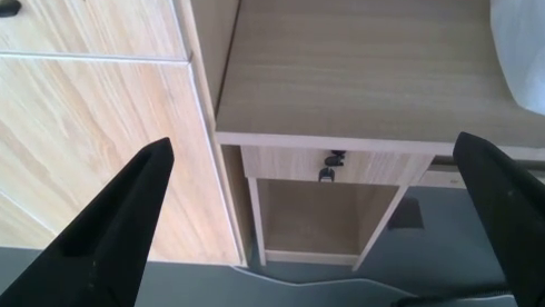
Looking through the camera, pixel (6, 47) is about 41.6 cm away.
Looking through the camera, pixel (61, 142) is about 56.9 cm away.
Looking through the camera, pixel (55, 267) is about 7.8 cm away.
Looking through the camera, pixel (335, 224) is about 106.9 cm away.
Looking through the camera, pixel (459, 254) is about 114.6 cm away.
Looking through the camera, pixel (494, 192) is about 10.6 cm away.
